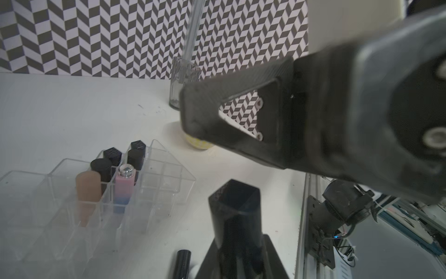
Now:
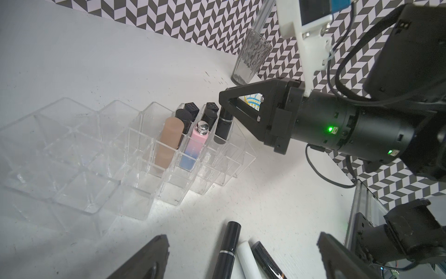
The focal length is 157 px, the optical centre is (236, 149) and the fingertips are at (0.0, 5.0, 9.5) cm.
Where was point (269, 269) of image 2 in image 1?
out of view
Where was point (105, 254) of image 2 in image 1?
out of view
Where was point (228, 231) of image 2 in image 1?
[177, 262]
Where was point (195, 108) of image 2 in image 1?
[116, 152]
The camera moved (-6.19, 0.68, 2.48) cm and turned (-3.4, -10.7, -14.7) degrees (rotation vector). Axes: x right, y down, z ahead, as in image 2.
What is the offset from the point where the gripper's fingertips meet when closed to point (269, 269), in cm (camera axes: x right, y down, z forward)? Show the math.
Match in image 1: out of view, so can't triangulate
Depth ≈ 20.9 cm
Right of the camera ≈ 4.2 cm
Down from the camera ≈ 14.9 cm
From the fingertips = (right, down, depth) - fingertips = (4.2, 14.9, 20.9) - (0.0, 5.0, 9.5) = (4.2, 9.9, 11.4) cm
Between the fingers? no
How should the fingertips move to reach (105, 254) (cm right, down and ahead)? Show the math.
Match in image 1: out of view, so can't triangulate
Depth ≈ 15.2 cm
Right of the camera ≈ -12.9 cm
Down from the camera ≈ 9.5 cm
From the fingertips = (right, down, depth) - fingertips = (-12.9, 9.5, 15.2) - (0.0, 5.0, 9.5) = (-12.9, 4.5, 5.7) cm
Between the fingers? no
